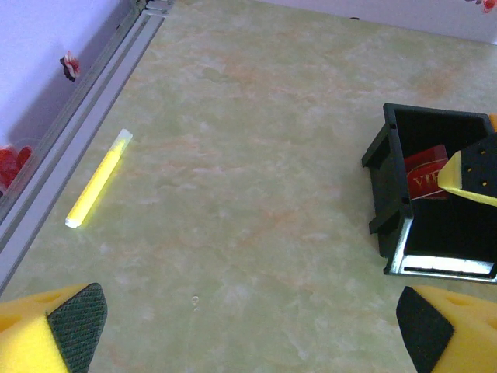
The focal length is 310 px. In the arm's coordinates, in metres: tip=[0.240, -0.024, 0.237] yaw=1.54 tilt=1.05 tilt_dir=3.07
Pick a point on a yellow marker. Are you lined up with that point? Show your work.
Yellow marker: at (95, 184)
Where the gripper would land if lowered vertically: (234, 339)
Gap right in the image ~ -0.165 m
Gap up in the image ~ 0.153 m
Image right, in the arm's axes = (cos(yaw), sin(yaw)) = (cos(1.54), sin(1.54)) = (0.031, 1.000)
Image up, in the arm's axes = (-sin(yaw), cos(yaw)) = (-1.000, 0.031)
Move = gap right * image right + gap up * image up = -0.165 * (0.031, 1.000) + 0.153 * (-1.000, 0.031) = (-0.158, -0.160) m
Goal = tip + move = (0.240, -0.024) + (-0.158, -0.160) = (0.082, -0.184) m
Length of the move = sqrt((-0.158)**2 + (-0.160)**2) = 0.225 m
Lined up (within 0.02 m)? 0.225 >= 0.02, so no
